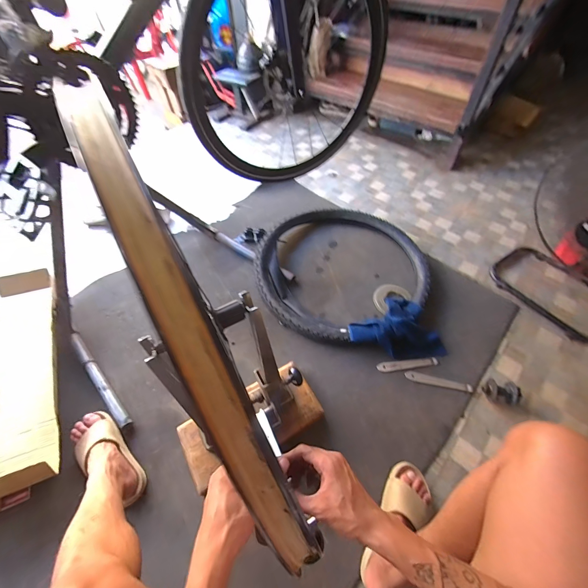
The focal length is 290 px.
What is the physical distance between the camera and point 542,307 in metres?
1.057

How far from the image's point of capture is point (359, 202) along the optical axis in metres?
1.486

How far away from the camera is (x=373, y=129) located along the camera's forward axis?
204.1 cm

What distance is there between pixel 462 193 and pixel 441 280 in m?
0.686

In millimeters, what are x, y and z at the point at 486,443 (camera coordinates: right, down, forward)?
(541, 421, 808)

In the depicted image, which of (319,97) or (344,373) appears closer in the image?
(344,373)

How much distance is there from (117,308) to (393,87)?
1869 mm

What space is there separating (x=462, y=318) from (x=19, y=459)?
1383 mm

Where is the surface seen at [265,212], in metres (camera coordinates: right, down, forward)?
(-0.144, -0.411, 1.446)

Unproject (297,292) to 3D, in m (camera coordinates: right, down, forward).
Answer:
(0.012, -0.004, 1.133)

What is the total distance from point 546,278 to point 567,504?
1160 mm

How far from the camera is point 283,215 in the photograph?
1.384 metres

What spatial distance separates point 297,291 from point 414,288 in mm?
453

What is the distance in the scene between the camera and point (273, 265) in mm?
1162

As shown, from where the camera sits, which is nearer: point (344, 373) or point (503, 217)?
point (344, 373)

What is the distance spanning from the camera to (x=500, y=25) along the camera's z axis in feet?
3.813

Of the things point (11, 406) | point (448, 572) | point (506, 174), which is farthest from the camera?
point (506, 174)

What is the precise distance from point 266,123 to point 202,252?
1.268 meters

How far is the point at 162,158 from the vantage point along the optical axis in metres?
1.921

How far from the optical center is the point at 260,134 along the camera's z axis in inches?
77.62

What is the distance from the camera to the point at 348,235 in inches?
51.96

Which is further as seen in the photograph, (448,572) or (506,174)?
(506,174)

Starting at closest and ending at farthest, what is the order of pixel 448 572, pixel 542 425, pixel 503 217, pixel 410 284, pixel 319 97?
1. pixel 448 572
2. pixel 542 425
3. pixel 410 284
4. pixel 503 217
5. pixel 319 97
